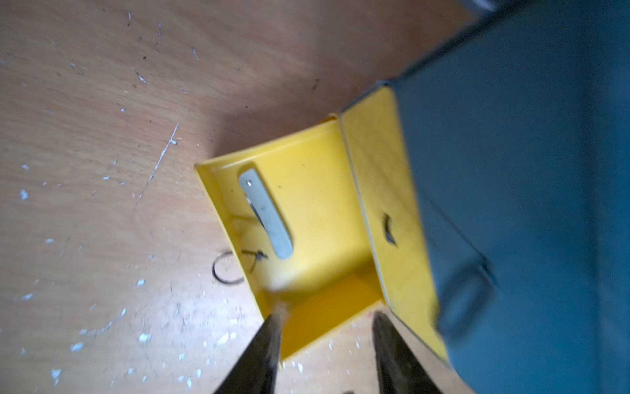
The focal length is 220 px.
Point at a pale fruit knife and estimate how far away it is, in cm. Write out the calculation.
Position in the image: (266, 213)
Edges: (244, 171), (290, 257)
Size in pixels = sqrt((290 - 244)^2 + (257 - 171)^2) = 98 px
Actual size ≈ 10.5 cm
Depth = focal length * actual size / size in pixels = 220 * 10.5 / 98 = 23.6 cm
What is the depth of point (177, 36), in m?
0.20
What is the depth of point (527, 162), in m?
0.08
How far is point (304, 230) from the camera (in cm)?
26.9
